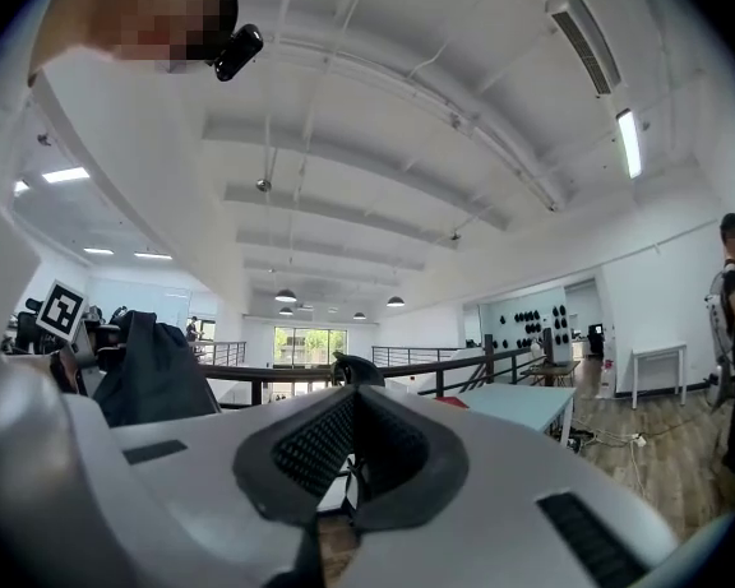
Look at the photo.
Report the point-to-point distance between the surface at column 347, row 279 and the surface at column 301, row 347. 3.23m
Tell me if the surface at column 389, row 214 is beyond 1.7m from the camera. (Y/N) Y
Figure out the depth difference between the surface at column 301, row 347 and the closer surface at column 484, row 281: 2.76m
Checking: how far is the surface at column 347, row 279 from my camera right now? 6.44m
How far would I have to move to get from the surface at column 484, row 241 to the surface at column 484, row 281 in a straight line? 1.00m
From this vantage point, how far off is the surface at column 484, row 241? 4.34m
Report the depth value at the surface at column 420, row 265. 6.18m
